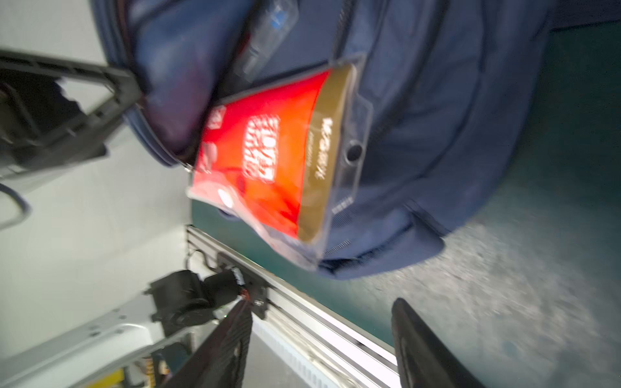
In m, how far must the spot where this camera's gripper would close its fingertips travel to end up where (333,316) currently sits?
0.240

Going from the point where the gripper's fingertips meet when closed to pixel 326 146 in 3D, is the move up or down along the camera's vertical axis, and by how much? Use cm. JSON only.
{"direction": "up", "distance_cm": 6.9}

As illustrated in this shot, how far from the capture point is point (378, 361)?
0.850ft

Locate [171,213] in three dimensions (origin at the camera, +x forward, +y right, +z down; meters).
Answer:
(0.647, -0.438, 0.070)

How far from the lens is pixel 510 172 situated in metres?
0.166

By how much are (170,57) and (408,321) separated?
199 millimetres

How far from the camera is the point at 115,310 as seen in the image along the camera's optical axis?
0.323 meters

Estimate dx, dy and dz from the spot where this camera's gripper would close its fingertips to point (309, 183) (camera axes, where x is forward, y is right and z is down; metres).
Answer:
(0.015, -0.003, -0.053)

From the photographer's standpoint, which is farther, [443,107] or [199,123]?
[199,123]

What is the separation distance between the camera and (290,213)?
11.6 centimetres

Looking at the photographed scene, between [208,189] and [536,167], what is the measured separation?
250 millimetres

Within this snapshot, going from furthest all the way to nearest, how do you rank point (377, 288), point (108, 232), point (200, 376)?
point (108, 232) → point (377, 288) → point (200, 376)

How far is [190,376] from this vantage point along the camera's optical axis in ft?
0.201

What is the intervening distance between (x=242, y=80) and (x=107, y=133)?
0.107 meters

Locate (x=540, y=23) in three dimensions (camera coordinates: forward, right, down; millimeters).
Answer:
(113, 116, -81)

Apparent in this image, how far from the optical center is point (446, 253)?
201mm

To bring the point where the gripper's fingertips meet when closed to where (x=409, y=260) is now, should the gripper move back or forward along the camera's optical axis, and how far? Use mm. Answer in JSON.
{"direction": "forward", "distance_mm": 72}

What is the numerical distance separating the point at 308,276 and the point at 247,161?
0.774 feet

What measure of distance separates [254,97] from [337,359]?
12.84 inches

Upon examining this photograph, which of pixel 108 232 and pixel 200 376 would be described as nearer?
pixel 200 376

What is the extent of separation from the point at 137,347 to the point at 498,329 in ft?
1.490

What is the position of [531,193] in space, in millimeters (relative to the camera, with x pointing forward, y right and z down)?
(159, 156, 4)

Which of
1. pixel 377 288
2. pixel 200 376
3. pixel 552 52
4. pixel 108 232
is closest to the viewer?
pixel 200 376

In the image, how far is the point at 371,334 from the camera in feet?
0.859

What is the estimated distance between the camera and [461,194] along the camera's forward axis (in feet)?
0.490

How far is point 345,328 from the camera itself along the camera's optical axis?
0.289 m

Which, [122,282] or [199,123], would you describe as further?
[122,282]
